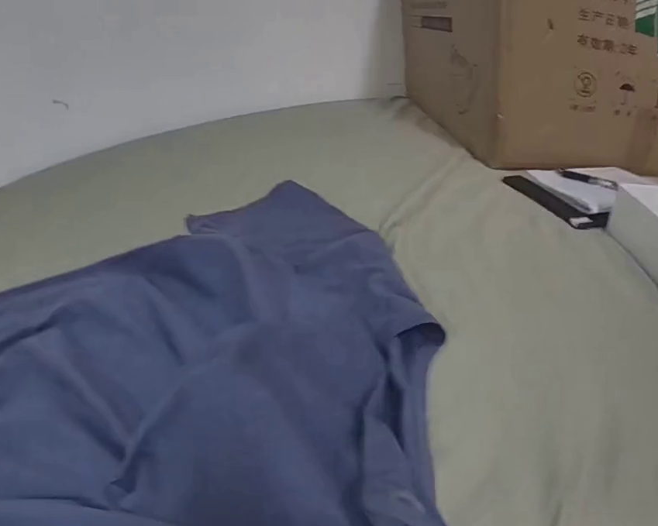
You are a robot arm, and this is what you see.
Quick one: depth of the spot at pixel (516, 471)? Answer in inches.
8.8 in
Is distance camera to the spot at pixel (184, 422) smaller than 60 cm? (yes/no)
Yes
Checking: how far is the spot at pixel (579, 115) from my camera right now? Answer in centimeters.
59.8 cm
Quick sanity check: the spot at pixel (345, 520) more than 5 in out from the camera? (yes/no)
Yes
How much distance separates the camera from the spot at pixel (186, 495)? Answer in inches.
8.3 in
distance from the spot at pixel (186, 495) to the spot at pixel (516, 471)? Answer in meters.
0.194 m
